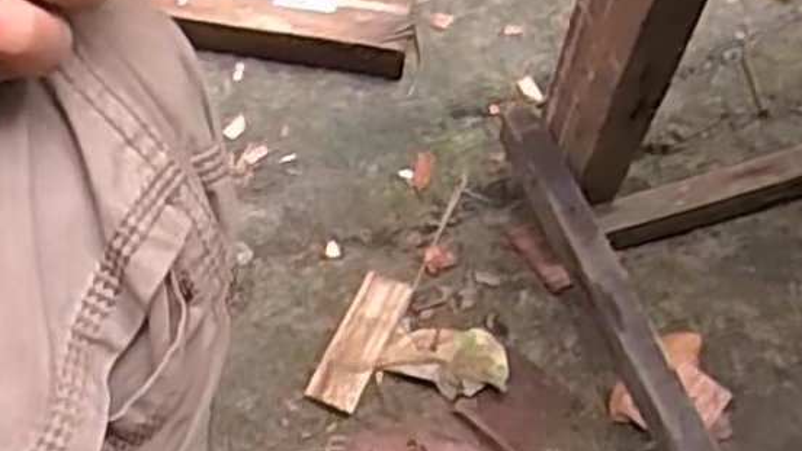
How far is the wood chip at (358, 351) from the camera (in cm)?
71.9
